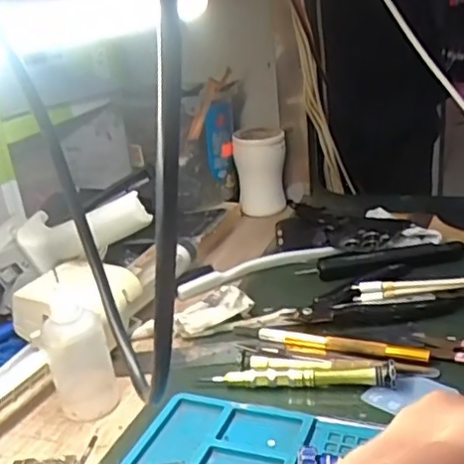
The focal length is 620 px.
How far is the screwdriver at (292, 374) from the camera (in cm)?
37.7
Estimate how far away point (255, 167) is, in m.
0.626
